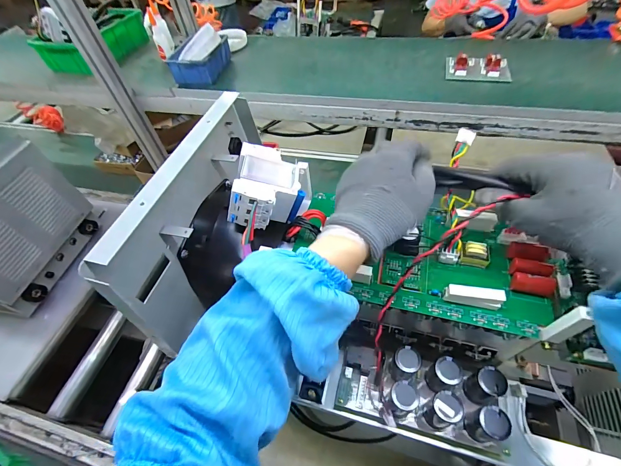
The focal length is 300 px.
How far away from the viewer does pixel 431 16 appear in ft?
4.23

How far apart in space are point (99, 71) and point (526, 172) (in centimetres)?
77.5

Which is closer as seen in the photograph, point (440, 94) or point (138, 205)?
point (138, 205)

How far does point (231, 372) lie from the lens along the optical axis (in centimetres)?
20.8

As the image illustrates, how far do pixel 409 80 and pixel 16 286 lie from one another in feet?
3.30

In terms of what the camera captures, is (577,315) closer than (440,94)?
Yes

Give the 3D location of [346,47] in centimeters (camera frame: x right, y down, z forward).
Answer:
(8.6, -44.4, 72.4)

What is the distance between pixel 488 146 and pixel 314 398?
0.89 m

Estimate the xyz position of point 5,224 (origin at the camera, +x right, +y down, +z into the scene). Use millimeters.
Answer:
(-667, -19, 661)

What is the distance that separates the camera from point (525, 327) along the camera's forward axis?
0.28m

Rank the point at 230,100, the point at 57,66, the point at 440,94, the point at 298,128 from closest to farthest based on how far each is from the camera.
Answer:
the point at 230,100, the point at 440,94, the point at 57,66, the point at 298,128

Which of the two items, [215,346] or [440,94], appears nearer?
[215,346]

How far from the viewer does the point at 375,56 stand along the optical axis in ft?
2.26

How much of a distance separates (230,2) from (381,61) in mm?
2048

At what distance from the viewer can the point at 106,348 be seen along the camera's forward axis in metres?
0.76

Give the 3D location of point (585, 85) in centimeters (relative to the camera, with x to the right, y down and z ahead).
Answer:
(50.0, -26.9, 54.9)

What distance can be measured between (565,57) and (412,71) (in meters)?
0.30

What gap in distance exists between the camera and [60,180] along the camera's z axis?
768 millimetres

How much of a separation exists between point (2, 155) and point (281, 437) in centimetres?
81.9

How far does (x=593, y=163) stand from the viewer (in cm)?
23.8

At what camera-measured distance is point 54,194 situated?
753 mm

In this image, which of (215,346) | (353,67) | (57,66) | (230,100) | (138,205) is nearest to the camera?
(215,346)

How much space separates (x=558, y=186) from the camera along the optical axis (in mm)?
242
